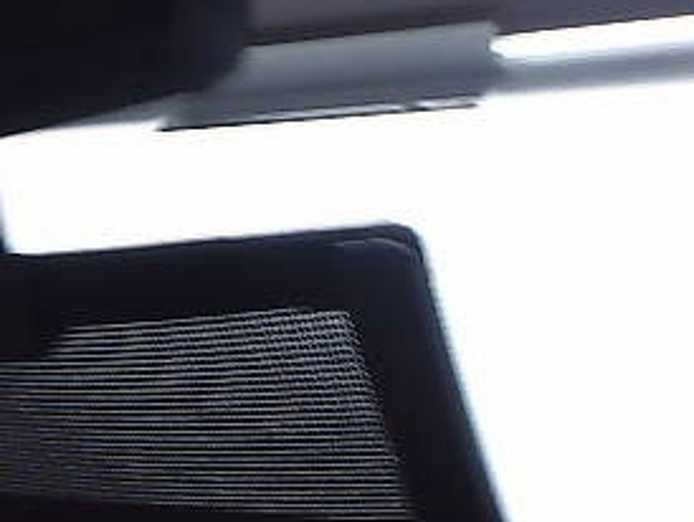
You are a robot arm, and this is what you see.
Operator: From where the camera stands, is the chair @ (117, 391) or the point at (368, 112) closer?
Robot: chair @ (117, 391)
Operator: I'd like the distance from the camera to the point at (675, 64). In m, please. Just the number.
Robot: 1.131
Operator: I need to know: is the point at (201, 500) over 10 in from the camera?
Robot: yep
